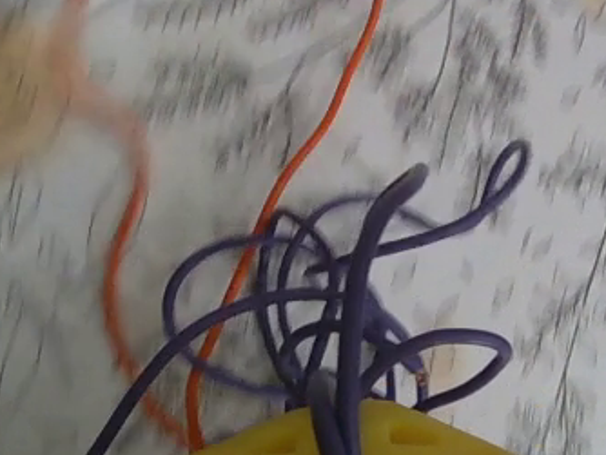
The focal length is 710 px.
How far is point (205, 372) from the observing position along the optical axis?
0.130 meters

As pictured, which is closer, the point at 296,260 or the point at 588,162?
the point at 296,260

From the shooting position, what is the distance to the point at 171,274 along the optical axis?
13.0cm

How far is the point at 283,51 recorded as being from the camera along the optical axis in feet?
0.469

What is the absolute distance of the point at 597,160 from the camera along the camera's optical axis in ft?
0.536

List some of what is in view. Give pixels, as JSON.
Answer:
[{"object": "orange wire", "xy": [361, 40]}]

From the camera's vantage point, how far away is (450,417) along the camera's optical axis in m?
0.143

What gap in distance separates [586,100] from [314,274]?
0.081m

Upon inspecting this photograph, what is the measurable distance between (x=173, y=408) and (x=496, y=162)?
3.34 inches

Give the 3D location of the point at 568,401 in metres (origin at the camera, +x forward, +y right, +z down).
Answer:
(0.152, 0.057, 0.037)

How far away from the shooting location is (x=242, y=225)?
0.444 feet

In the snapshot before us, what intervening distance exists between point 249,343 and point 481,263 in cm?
5.3

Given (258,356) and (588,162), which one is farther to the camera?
(588,162)

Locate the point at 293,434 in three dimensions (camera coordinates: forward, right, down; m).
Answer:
(0.085, -0.001, 0.024)

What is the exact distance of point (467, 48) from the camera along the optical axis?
15.7cm

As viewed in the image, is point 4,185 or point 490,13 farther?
point 490,13

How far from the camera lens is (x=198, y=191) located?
0.134 m

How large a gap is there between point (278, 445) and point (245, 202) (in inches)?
2.43
